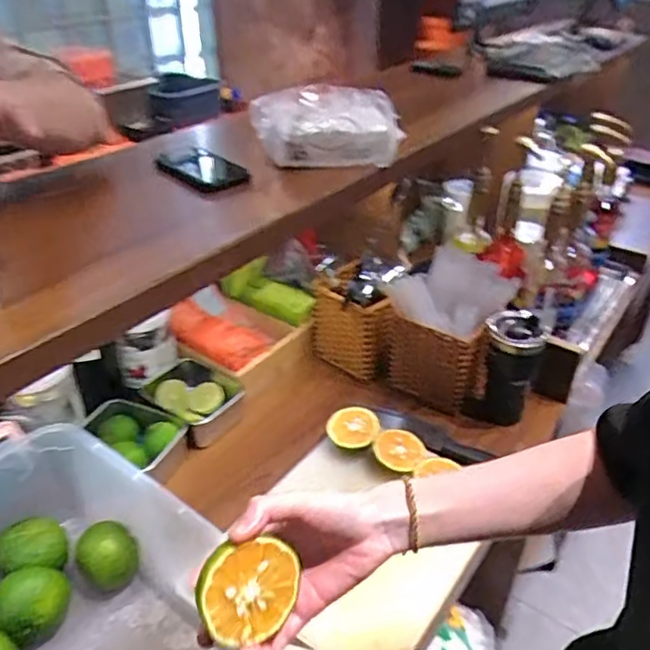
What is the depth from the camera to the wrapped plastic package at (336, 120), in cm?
83.8
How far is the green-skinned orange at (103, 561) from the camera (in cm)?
64.8
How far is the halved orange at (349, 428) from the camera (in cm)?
83.5
